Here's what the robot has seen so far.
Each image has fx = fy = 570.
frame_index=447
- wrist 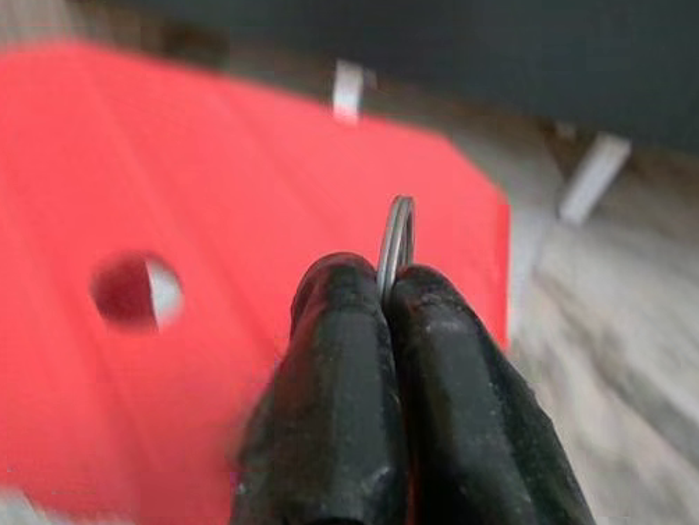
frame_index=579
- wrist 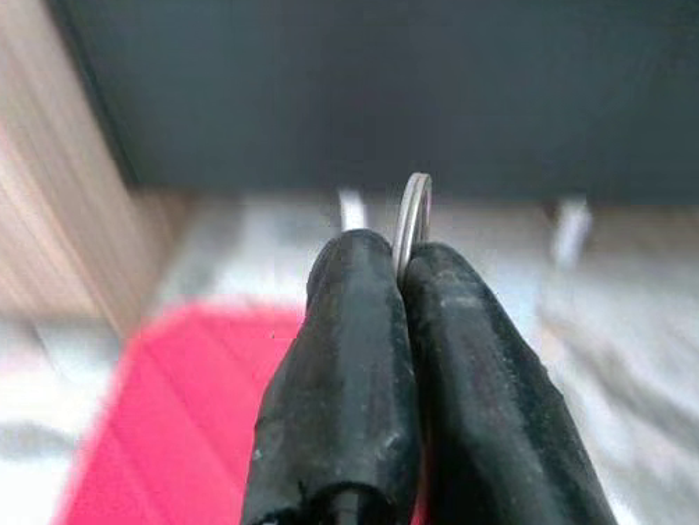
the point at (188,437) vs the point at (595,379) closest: The point at (188,437)
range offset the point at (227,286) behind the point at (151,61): 31 cm
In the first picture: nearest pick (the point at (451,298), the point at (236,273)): The point at (451,298)
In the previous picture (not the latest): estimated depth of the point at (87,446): 15 cm
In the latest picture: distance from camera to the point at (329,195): 92 cm
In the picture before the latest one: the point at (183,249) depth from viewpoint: 20 cm
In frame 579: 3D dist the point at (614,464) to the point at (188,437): 68 cm
